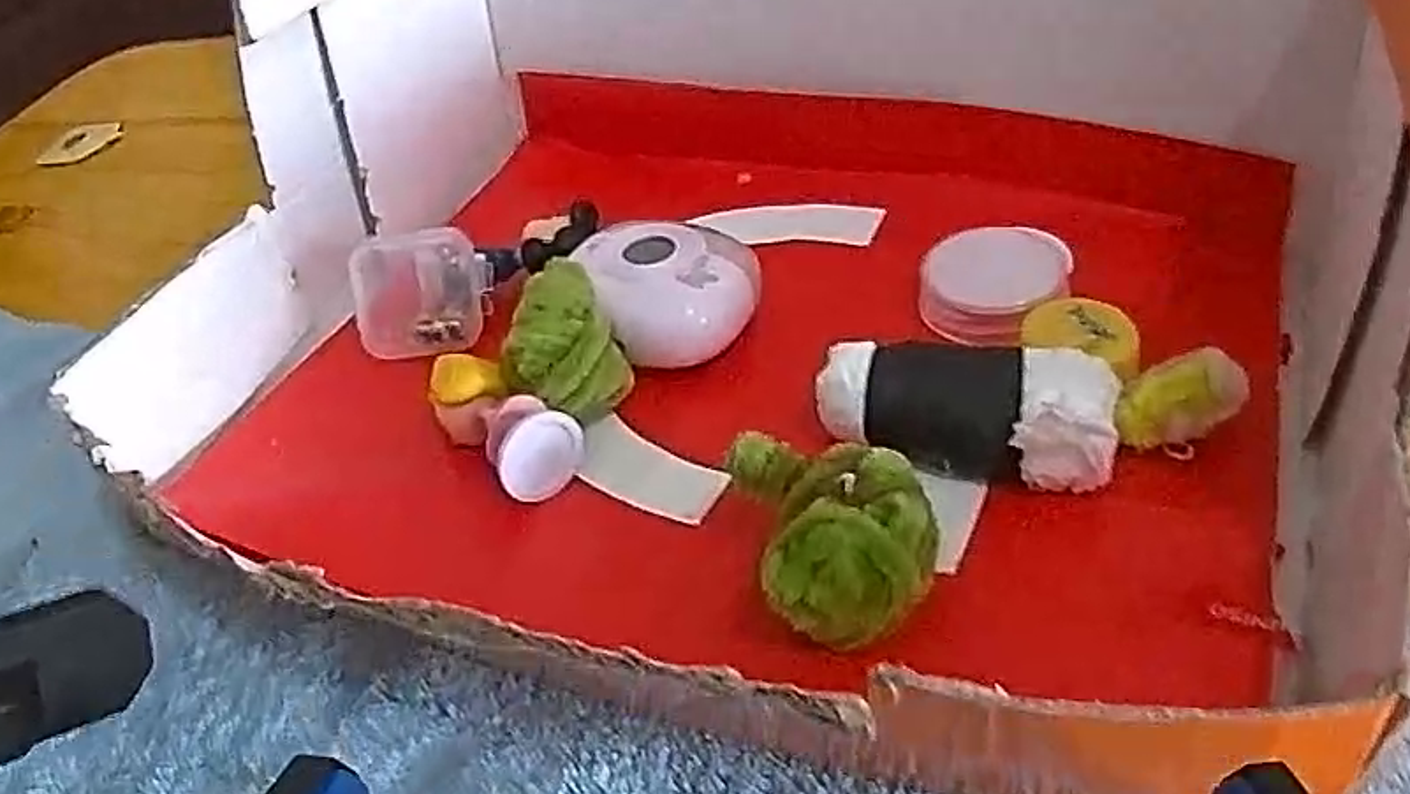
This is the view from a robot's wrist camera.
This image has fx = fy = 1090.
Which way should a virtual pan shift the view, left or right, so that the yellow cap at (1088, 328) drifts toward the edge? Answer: left
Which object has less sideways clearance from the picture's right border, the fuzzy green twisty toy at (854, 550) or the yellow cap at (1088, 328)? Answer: the yellow cap
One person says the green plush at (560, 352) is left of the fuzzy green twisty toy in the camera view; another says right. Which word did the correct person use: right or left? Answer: left
